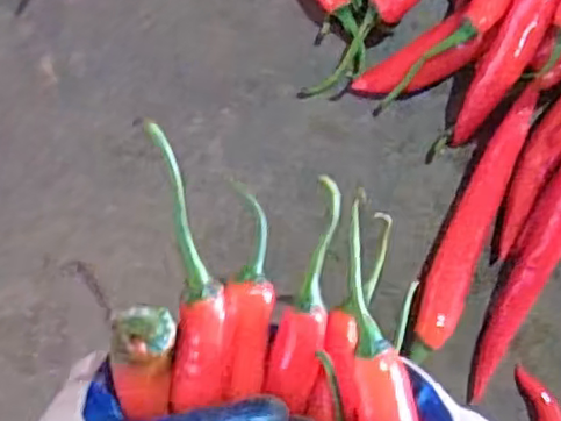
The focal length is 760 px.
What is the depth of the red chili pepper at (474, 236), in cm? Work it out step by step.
Opposite edges: (521, 92), (422, 361)
True size ≈ 13.6 cm
Size in the image = √((521 − 422)² + (361 − 92)²) = 287 px
Distance = focal length × true size / size in the image = 760 × 13.6 / 287 = 36.0 cm
